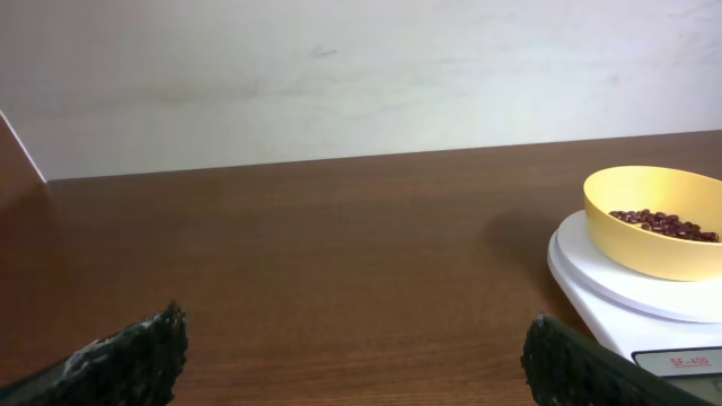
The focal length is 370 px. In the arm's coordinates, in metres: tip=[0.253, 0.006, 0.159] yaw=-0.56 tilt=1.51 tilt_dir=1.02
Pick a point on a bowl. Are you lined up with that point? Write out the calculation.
Bowl: at (653, 248)
Going straight down, the gripper lands: below the image
Offset right in the image ~ 0.201 m
Offset up in the image ~ 0.144 m
Image right, in the arm's axes = (cos(yaw), sin(yaw)) = (cos(-0.56), sin(-0.56)) = (0.847, -0.531)
Image up, in the arm's axes = (-sin(yaw), cos(yaw)) = (0.531, 0.847)
Move = offset right * image right + offset up * image up = 0.201 * (0.847, -0.531) + 0.144 * (0.531, 0.847) = (0.247, 0.015) m
Goal = tip + move = (0.253, 0.006) + (0.247, 0.015) = (0.500, 0.021) m
Distance to move = sqrt(0.247**2 + 0.015**2) = 0.247 m
Lined up (within 0.02 m)? 0.247 >= 0.02, so no
